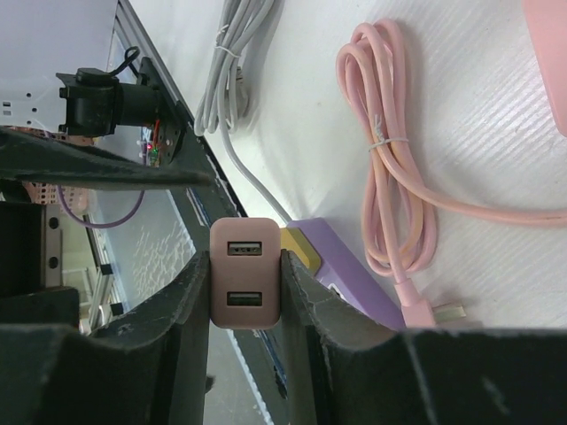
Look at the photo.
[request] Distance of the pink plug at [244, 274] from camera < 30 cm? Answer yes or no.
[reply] yes
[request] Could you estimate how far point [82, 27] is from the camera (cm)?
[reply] Roughly 72.8 cm.
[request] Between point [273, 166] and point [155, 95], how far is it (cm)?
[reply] I get 28.7 cm.
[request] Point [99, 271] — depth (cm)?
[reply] Maybe 87.1 cm.
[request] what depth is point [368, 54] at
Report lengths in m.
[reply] 0.256 m.
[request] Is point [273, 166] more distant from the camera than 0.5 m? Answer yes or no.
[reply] no
